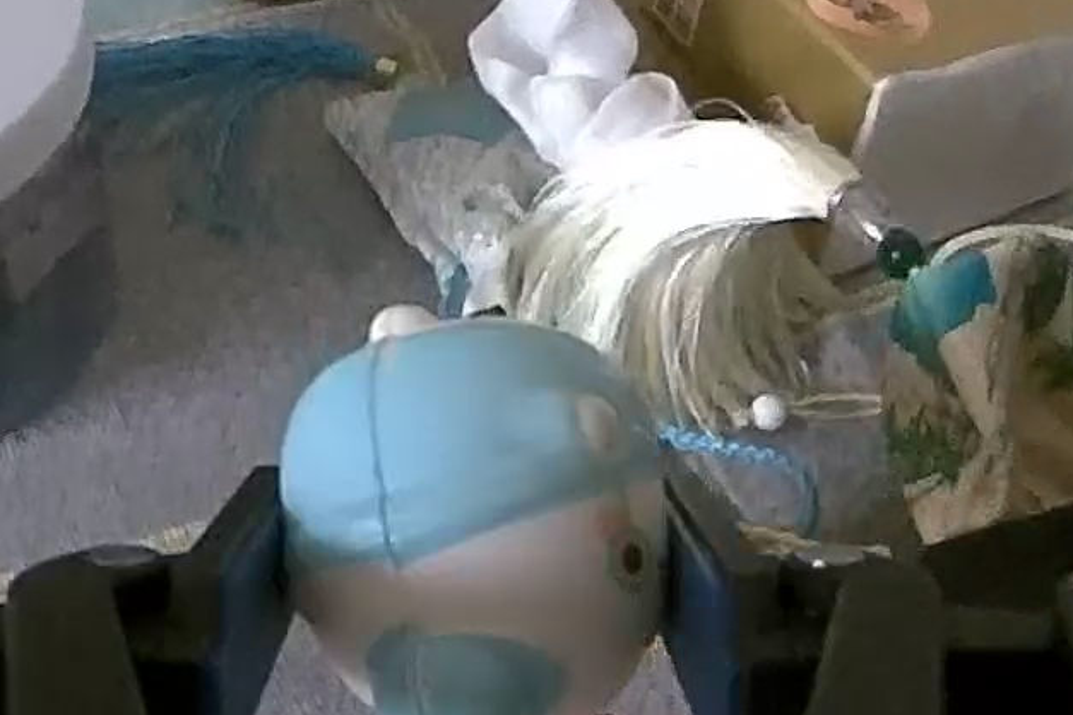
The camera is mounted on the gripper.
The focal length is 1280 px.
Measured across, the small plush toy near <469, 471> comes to 44 mm.
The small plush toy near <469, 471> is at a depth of 120 mm.
